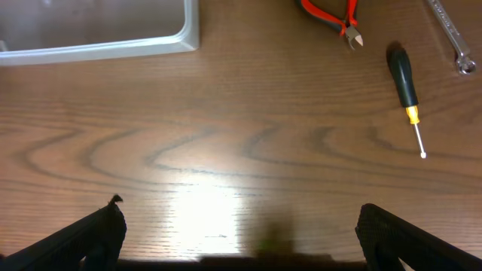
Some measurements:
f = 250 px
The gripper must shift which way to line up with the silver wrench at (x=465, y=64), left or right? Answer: right
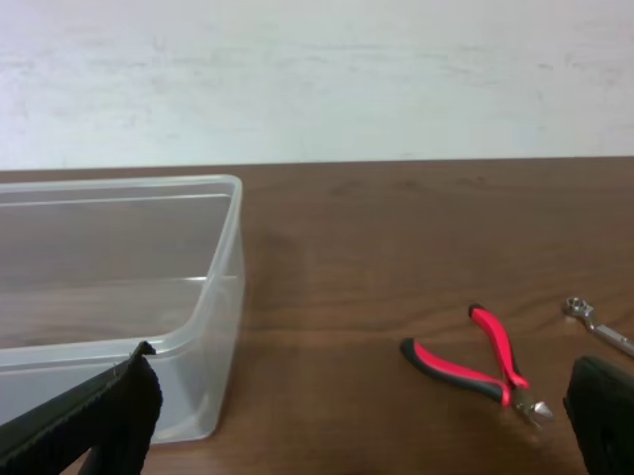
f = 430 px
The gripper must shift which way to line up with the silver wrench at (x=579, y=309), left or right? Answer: right
